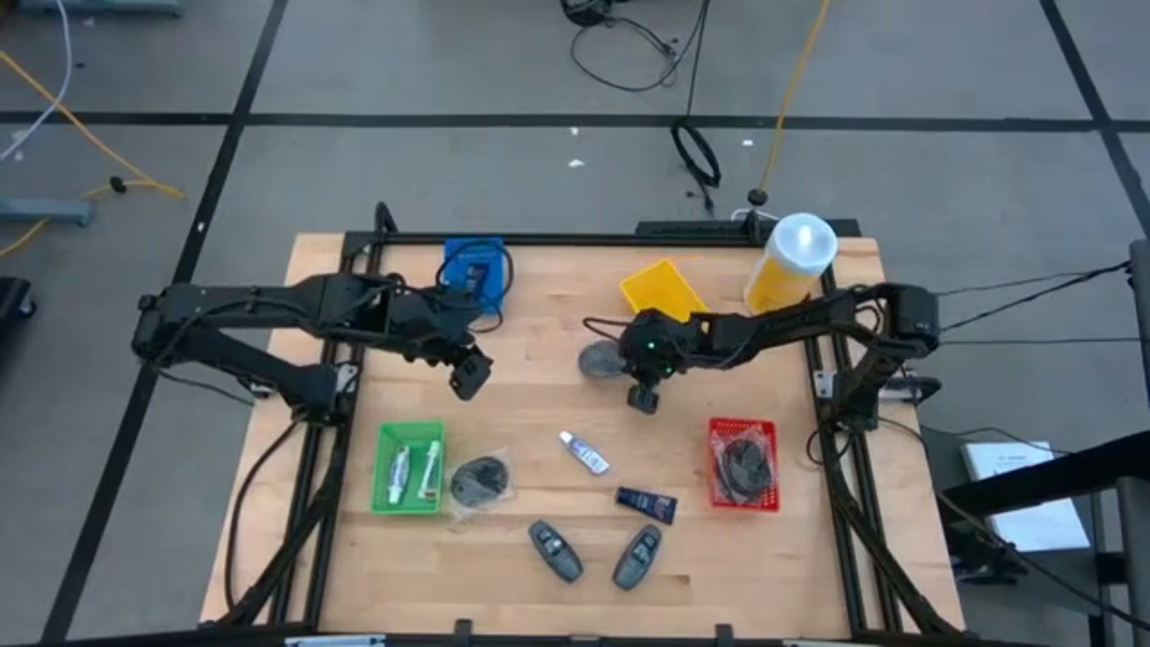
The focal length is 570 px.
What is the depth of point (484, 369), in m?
0.742
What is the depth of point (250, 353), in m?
0.810
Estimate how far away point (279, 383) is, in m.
0.852
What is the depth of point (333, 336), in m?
0.648
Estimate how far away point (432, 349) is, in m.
0.749
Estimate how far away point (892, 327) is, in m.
0.702
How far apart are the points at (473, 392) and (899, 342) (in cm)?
52.9
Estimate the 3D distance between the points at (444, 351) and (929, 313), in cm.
60.6
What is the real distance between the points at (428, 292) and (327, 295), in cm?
11.1
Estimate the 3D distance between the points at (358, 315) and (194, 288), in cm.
19.4
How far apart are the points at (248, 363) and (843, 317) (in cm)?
79.9
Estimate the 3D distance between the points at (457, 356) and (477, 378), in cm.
5.4
